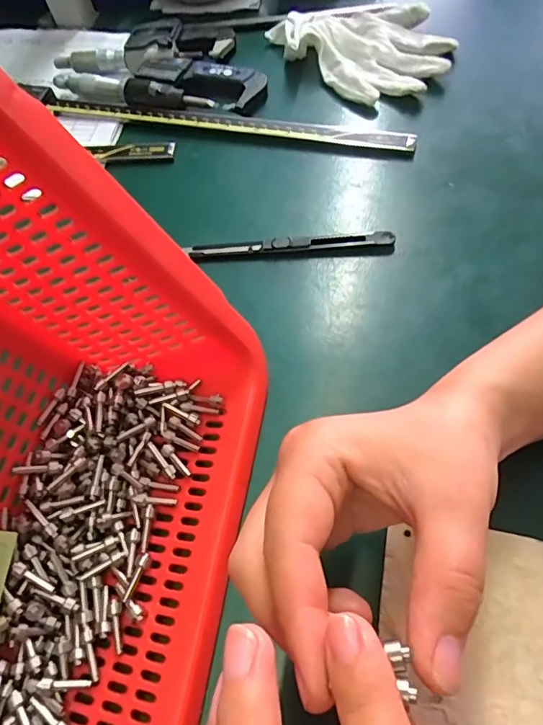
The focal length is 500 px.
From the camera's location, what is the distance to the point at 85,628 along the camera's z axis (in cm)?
23.3

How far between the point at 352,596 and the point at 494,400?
0.093 metres

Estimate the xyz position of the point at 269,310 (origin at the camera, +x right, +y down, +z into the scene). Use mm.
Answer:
(-1, -33, 314)

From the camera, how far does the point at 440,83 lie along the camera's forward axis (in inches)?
15.37

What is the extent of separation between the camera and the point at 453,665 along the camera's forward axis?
13.4cm

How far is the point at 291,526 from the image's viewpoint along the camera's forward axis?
0.512ft

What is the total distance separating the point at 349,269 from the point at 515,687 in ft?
0.768

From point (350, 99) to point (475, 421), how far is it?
12.19 inches

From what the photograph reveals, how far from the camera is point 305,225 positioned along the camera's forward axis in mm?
340

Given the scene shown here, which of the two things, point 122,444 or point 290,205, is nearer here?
point 122,444

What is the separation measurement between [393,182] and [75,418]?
26.6cm

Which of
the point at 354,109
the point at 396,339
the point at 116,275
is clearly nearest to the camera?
the point at 116,275

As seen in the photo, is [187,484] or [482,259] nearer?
[187,484]

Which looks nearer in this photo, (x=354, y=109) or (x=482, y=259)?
(x=482, y=259)

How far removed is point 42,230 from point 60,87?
0.984 feet

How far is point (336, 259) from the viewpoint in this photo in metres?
0.329

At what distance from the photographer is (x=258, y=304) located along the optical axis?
316mm

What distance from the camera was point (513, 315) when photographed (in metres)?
0.291

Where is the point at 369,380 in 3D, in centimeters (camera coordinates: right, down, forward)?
(5.7, 1.0, 28.7)

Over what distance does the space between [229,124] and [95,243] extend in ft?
0.758

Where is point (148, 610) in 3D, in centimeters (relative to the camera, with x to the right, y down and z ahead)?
(-5.8, 11.7, 23.4)

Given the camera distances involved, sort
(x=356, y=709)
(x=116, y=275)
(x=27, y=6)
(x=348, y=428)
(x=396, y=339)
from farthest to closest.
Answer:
(x=27, y=6) > (x=396, y=339) > (x=116, y=275) > (x=348, y=428) > (x=356, y=709)

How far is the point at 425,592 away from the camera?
0.142 meters
